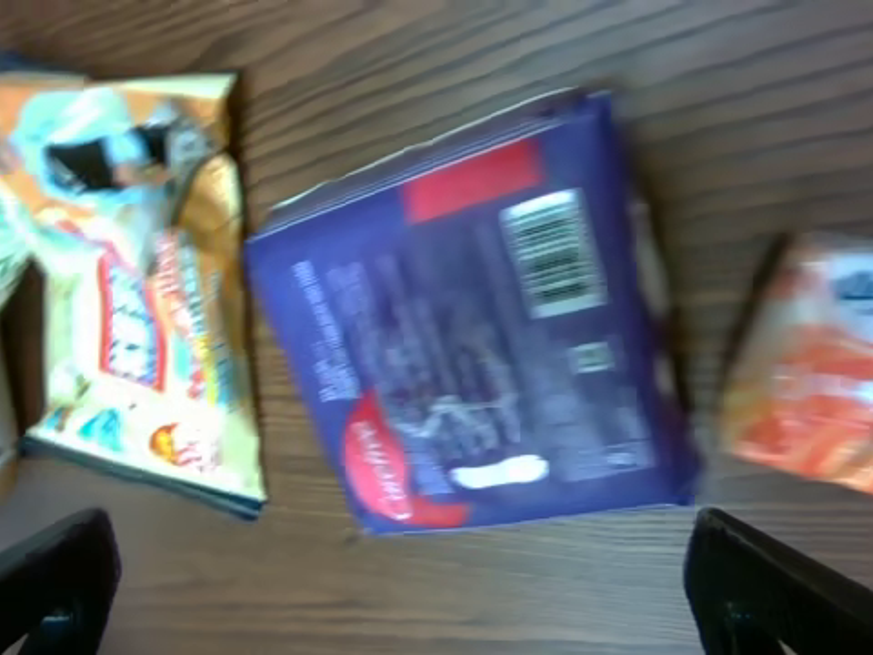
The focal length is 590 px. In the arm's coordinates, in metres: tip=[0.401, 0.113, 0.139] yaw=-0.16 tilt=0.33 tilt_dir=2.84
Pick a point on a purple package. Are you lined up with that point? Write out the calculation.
Purple package: pixel (459, 275)
Where the gripper would land: (497, 340)
Error right in the image ~ -0.012 m
Error up in the image ~ 0.018 m
Image right, in the arm's axes = (cos(yaw), sin(yaw)) = (cos(-0.16), sin(-0.16)) = (0.987, -0.159)
Image up, in the arm's axes = (-sin(yaw), cos(yaw)) = (0.159, 0.987)
Move = error right * image right + error up * image up = -0.012 * (0.987, -0.159) + 0.018 * (0.159, 0.987) = (-0.009, 0.020) m
Target = tip + move = (0.401, 0.113) + (-0.009, 0.020) = (0.392, 0.133) m
Length of the move = sqrt((-0.009)**2 + 0.020**2) = 0.022 m
Lined up (within 0.02 m)? 0.022 >= 0.02, so no
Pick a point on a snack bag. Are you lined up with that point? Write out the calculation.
Snack bag: pixel (862, 348)
Where the gripper would land: (497, 340)
Error right in the image ~ 0.098 m
Error up in the image ~ 0.000 m
Image right, in the arm's axes = (cos(yaw), sin(yaw)) = (cos(-0.16), sin(-0.16)) = (0.987, -0.159)
Image up, in the arm's axes = (-sin(yaw), cos(yaw)) = (0.159, 0.987)
Move = error right * image right + error up * image up = 0.098 * (0.987, -0.159) + 0.000 * (0.159, 0.987) = (0.097, -0.016) m
Target = tip + move = (0.401, 0.113) + (0.097, -0.016) = (0.498, 0.097) m
Length of the move = sqrt(0.097**2 + (-0.016)**2) = 0.098 m
Lined up (within 0.02 m)? 0.098 >= 0.02, so no
